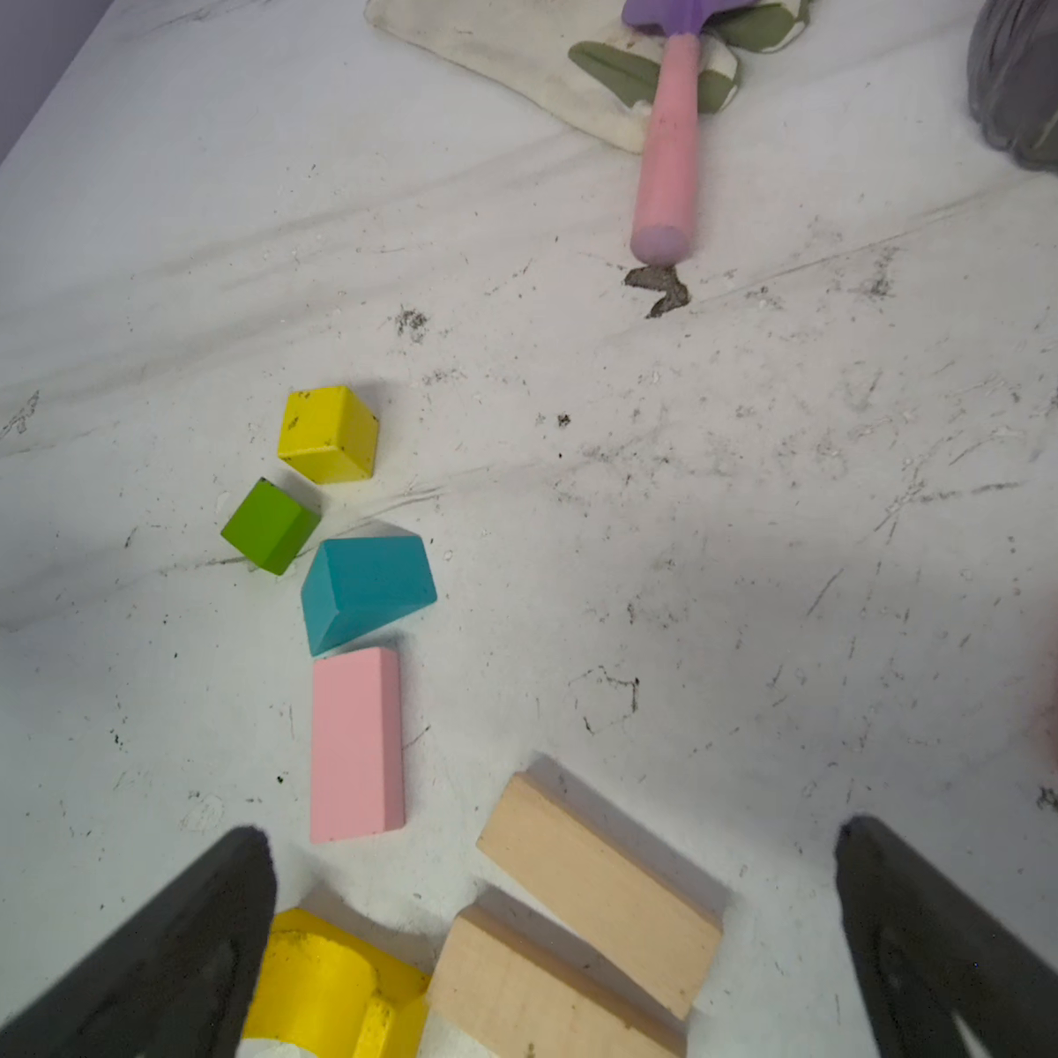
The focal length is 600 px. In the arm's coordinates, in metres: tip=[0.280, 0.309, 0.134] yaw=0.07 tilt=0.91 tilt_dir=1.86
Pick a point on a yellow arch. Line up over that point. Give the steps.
Yellow arch: pixel (333, 985)
Spot straight below the gripper: (637, 820)
Gap right in the picture ≈ -0.099 m
Gap up in the picture ≈ -0.044 m
Picture right, in the arm's axes = (cos(yaw), sin(yaw)) = (cos(0.07), sin(0.07)) = (0.998, 0.070)
Picture up, in the arm's axes = (-sin(yaw), cos(yaw)) = (-0.070, 0.998)
Move = gap right × picture right + gap up × picture up = -0.099 × (0.998, 0.070) + (-0.044) × (-0.070, 0.998) = (-0.096, -0.051) m
Target = tip + move = (0.280, 0.309) + (-0.096, -0.051) = (0.184, 0.258) m
Distance to move = √((-0.096)² + (-0.051)²) = 0.109 m
Already lined up (within 0.02 m)? 0.109 ≥ 0.02, so no
